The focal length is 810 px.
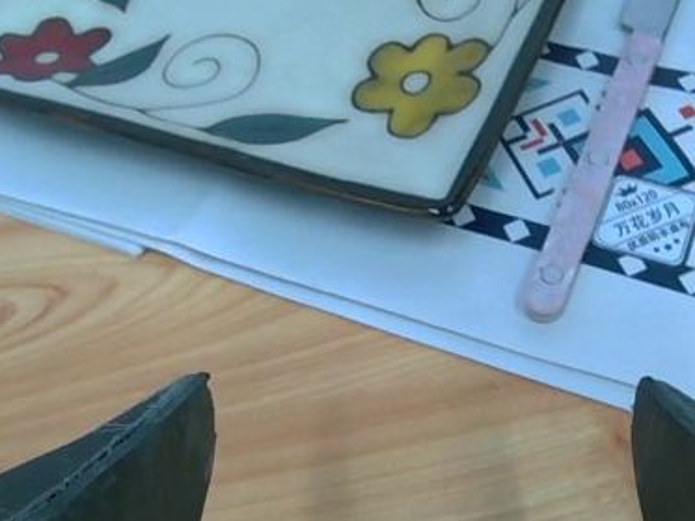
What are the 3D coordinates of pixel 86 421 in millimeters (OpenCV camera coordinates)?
(-75, 47, 240)

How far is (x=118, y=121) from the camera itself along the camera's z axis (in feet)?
0.89

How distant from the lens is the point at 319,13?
0.991 ft

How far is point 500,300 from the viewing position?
0.23 metres

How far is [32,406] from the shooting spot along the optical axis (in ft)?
0.81

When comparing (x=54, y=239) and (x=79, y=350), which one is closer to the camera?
(x=79, y=350)

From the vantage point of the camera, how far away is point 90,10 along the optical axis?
1.065ft

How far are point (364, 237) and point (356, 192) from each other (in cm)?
1.9

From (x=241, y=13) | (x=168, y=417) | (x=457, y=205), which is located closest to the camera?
(x=168, y=417)

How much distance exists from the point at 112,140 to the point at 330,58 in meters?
0.08

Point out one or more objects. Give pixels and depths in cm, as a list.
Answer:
- pink-handled knife (595, 201): 23.9 cm

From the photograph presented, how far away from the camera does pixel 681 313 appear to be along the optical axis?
0.22 meters

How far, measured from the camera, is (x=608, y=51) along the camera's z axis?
282 millimetres

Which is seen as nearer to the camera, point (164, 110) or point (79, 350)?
point (79, 350)

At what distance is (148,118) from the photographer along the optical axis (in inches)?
10.73

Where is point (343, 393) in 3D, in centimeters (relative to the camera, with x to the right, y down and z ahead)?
(-0.1, 3.8, 22.9)

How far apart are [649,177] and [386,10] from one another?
0.11m
